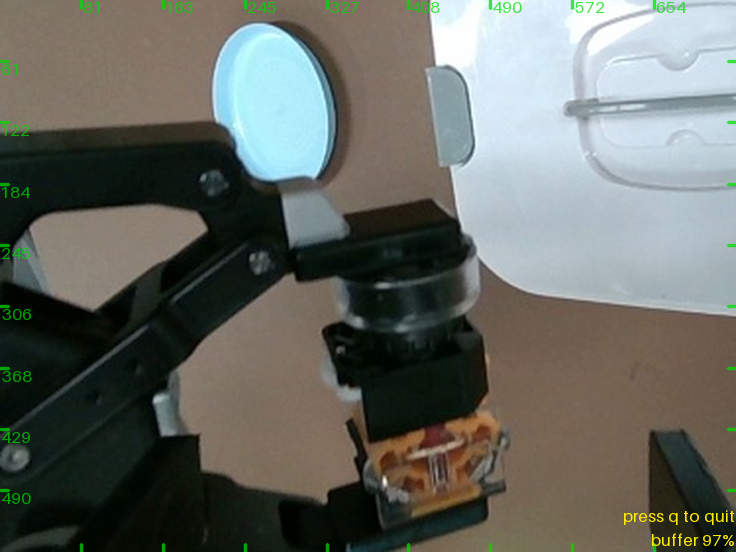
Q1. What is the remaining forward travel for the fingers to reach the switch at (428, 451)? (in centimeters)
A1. 6.6cm

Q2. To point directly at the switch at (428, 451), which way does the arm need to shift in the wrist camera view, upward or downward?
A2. Down

